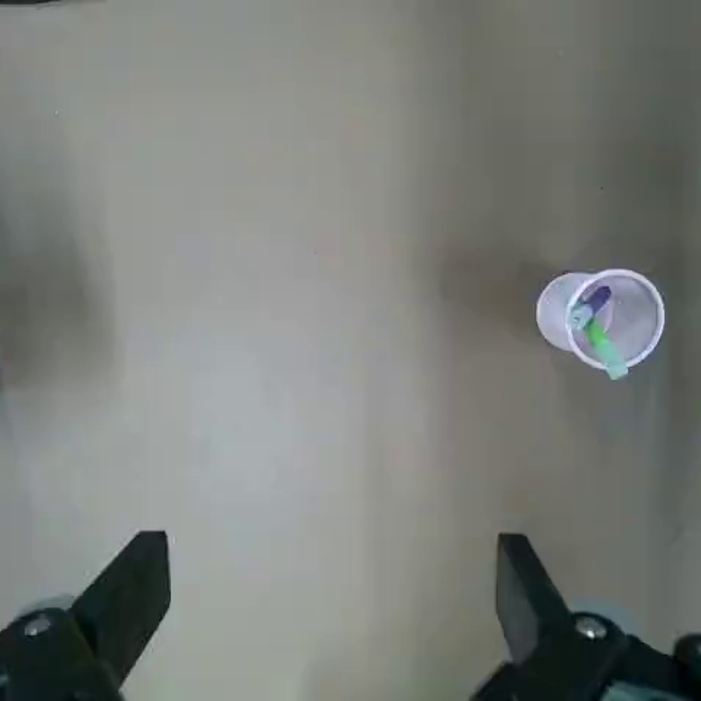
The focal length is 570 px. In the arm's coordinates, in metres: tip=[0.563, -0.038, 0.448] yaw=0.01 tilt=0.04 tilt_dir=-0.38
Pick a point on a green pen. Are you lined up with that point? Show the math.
Green pen: pixel (599, 335)
Going straight down, the gripper lands at: (351, 347)
Offset right in the picture ≈ 0.234 m
Offset up in the picture ≈ 0.020 m
Picture right, in the arm's axes = (cos(yaw), sin(yaw)) = (cos(0.01), sin(0.01)) = (1.000, 0.010)
Picture up, in the arm's axes = (-sin(yaw), cos(yaw)) = (-0.010, 1.000)
Move = offset right · picture right + offset up · picture up = 0.234 · (1.000, 0.010) + 0.020 · (-0.010, 1.000) = (0.234, 0.022) m
New position = tip + move = (0.563, -0.038) + (0.234, 0.022) = (0.797, -0.016) m
Distance to move = √(0.234² + 0.022²) = 0.235 m
Lined up (within 0.02 m)? 0.235 ≥ 0.02, so no
